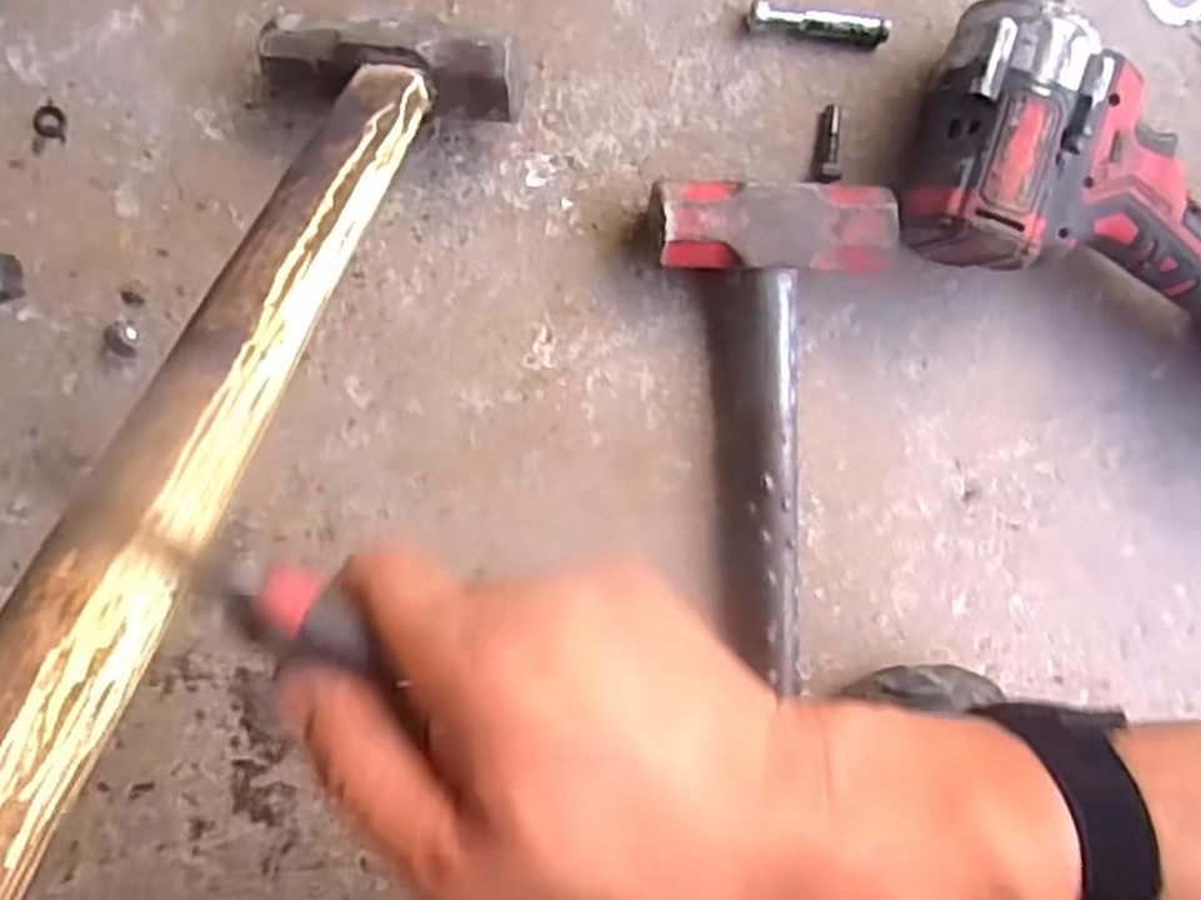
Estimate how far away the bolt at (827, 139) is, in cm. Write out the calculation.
Opposite edges: (826, 106), (826, 184)
Real size ≈ 3.7 cm
Size in pixels = 184 - 106 = 78 px
Focal length ≈ 970 px
Distance from the camera = focal length * real size / size in pixels = 970 * 3.7 / 78 = 46.0 cm
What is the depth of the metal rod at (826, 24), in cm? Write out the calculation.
Opposite edges: (745, 15), (889, 36)
Real size ≈ 6.8 cm
Size in pixels = sqrt((889 - 745)^2 + (36 - 15)^2) = 146 px
Distance from the camera = focal length * real size / size in pixels = 970 * 6.8 / 146 = 45.2 cm
